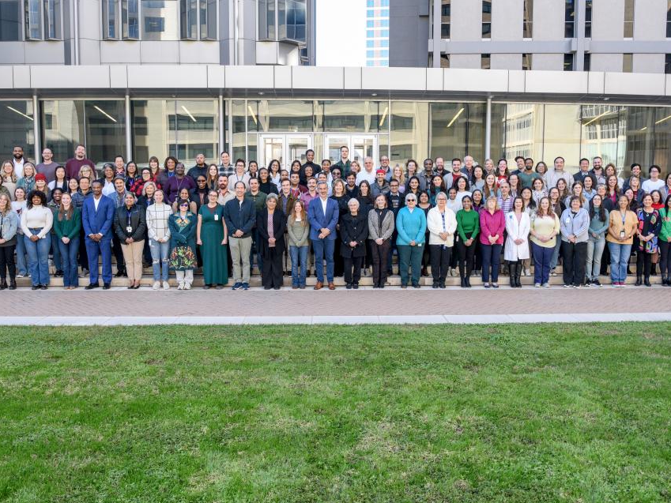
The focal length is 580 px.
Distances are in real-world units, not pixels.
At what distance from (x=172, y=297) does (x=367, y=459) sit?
7.35 metres

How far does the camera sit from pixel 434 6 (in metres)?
35.6

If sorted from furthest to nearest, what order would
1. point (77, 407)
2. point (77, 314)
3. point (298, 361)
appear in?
point (77, 314) > point (298, 361) > point (77, 407)

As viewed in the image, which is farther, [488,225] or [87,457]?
[488,225]

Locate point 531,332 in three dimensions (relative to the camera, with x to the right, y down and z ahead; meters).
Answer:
(2.82, 1.16, 8.33)

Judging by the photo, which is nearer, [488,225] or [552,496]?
[552,496]

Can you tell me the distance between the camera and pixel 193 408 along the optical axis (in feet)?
18.2

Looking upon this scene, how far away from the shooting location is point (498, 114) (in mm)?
21459

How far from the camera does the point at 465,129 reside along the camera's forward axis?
21.4 metres

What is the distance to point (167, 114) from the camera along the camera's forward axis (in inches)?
836

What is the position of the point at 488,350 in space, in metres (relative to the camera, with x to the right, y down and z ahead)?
(1.95, 1.25, 7.38)

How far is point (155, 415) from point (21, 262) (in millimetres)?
8501

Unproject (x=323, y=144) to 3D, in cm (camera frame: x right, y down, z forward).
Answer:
(-43, -394, 2121)

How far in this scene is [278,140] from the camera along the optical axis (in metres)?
21.3

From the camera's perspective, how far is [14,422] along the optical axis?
529 centimetres

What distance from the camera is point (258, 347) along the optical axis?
7552 millimetres

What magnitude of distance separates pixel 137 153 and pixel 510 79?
13.6 metres

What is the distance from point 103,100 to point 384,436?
1967 cm

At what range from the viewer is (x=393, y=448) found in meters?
4.75

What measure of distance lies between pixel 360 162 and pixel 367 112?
6.29 feet

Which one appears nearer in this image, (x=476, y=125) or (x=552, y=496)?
(x=552, y=496)

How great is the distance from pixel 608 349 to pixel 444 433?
139 inches

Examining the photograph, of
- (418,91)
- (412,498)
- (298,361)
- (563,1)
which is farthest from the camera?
(563,1)
